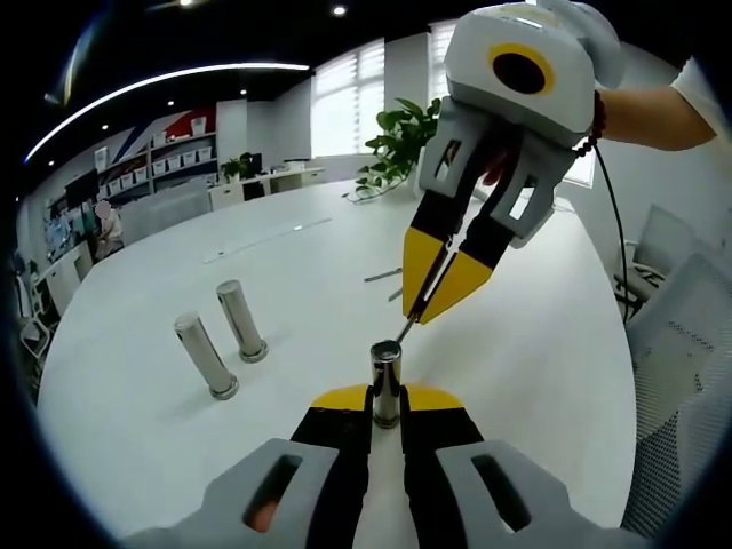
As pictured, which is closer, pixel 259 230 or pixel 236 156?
pixel 259 230

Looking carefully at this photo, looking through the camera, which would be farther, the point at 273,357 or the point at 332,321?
the point at 332,321

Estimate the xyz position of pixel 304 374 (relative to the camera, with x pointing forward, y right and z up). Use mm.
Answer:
(160, -57, -70)

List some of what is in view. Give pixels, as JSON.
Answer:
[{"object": "cotter pin", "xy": [405, 331]}]

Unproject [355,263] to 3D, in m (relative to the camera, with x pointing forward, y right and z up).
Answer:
(0.321, -0.037, 0.020)

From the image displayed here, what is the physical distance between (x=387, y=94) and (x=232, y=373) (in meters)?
3.29

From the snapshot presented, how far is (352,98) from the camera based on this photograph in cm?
287.7

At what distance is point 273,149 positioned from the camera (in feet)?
15.28

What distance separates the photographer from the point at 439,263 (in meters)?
0.13

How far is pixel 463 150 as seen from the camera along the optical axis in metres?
0.11

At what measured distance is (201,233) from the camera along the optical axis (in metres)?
0.50

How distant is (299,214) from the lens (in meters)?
0.58

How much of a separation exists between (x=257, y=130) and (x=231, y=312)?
5941mm

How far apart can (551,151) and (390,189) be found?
80.2 centimetres

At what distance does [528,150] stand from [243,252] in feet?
1.38

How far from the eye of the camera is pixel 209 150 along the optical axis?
3.53 metres

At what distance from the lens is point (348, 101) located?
9.687ft

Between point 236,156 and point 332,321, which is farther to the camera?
point 236,156
